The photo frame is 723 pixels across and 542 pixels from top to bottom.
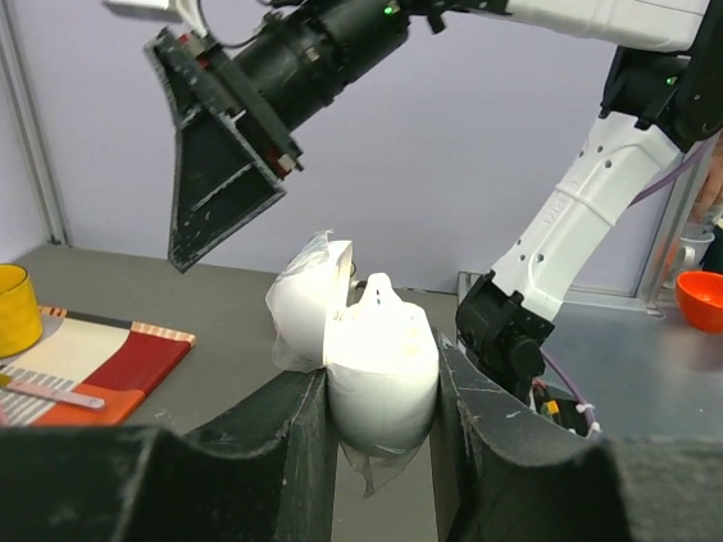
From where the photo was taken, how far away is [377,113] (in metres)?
0.74

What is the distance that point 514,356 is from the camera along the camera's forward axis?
0.46 metres

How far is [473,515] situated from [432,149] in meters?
0.72

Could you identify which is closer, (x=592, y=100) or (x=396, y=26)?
(x=396, y=26)

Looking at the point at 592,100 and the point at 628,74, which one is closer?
the point at 628,74

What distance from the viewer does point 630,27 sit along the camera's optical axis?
36.1cm

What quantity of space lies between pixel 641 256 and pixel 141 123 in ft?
2.69

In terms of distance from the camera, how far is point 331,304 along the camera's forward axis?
0.381 ft

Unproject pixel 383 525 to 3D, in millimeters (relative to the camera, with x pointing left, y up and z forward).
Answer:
(-20, -221, 429)

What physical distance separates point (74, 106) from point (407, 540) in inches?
31.91

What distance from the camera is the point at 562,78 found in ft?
2.20

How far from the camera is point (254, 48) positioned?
0.30m

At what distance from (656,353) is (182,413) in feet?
1.99

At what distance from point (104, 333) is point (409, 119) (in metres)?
0.50

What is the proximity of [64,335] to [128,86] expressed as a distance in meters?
0.40

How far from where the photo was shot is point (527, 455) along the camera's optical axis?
39mm

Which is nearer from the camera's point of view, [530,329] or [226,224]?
[226,224]

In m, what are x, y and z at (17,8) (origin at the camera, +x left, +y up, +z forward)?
(0.512, 0.391, 0.765)

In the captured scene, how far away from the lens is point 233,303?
0.73 m

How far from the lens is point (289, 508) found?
6.6cm

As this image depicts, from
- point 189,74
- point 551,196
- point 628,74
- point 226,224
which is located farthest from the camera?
point 551,196

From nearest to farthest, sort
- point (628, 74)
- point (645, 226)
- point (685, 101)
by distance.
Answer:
point (685, 101)
point (628, 74)
point (645, 226)

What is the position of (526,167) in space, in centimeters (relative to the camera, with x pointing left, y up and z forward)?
(-24.5, 15.4, 73.5)
